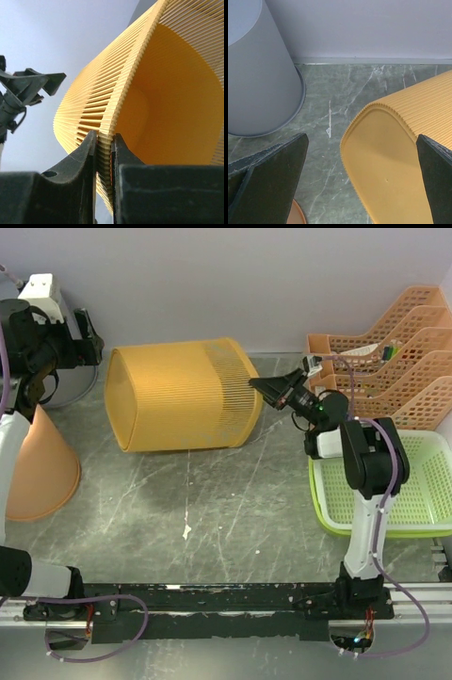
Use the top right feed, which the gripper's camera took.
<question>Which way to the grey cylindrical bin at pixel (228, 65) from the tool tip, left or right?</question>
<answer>To grasp the grey cylindrical bin at pixel (228, 65), the jaws have to slide left.</answer>
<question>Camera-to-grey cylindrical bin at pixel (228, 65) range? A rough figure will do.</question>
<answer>The distance between the camera and the grey cylindrical bin at pixel (228, 65) comes out to 289 millimeters.</answer>
